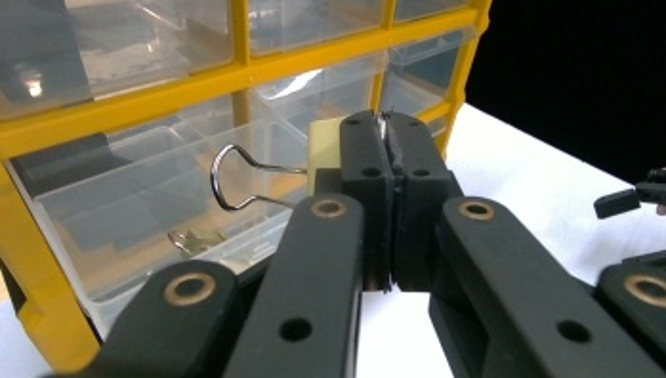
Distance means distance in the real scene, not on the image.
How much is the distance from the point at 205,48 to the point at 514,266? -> 19.7 cm
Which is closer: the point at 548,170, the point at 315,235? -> the point at 315,235
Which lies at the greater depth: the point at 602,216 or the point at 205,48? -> the point at 602,216
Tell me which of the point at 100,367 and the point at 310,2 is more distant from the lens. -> the point at 310,2
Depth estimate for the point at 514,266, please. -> 6.4 cm
